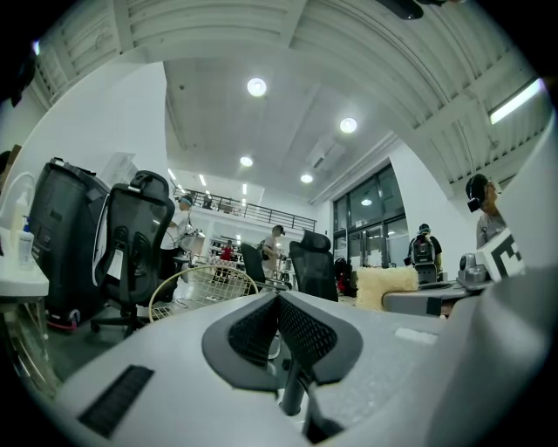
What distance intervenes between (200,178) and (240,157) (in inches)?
69.13

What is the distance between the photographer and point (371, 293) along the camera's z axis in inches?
5.50

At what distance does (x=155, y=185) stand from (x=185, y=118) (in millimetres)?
4294

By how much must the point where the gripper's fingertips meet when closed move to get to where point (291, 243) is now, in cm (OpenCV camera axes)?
(10.5, 7.3, 81.6)

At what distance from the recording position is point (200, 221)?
407.2 cm

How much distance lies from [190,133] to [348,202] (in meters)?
5.973

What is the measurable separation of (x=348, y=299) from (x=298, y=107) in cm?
533.6

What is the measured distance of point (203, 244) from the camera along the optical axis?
3.986 metres

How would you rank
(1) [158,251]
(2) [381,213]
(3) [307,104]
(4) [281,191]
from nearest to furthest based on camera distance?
1. (1) [158,251]
2. (3) [307,104]
3. (2) [381,213]
4. (4) [281,191]

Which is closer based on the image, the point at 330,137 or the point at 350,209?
the point at 330,137

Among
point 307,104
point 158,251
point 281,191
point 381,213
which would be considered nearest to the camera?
point 158,251

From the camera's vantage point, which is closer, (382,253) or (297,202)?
(382,253)

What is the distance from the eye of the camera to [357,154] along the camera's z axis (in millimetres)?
3463

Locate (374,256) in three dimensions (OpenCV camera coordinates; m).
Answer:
(2.838, 0.885, 3.221)

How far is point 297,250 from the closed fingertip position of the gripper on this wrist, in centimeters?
83.7

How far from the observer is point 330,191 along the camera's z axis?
474.1 centimetres

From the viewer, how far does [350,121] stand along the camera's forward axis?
254.1 centimetres

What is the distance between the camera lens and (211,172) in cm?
475.7

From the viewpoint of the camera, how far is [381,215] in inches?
125.48

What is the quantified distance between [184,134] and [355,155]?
563.1 cm

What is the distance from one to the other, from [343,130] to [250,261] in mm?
3841

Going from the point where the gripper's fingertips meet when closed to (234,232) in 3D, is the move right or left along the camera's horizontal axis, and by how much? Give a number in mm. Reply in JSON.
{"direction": "left", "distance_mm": 1416}

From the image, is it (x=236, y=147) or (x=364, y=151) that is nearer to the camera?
(x=364, y=151)

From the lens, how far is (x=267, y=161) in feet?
14.837

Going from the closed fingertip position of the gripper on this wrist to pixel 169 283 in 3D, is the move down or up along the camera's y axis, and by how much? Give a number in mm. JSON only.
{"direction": "down", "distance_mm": 340}

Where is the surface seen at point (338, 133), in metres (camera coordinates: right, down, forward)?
(1.777, -2.612, 3.063)

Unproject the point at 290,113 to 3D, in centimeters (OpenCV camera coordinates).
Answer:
(40.9, -304.3, 294.5)
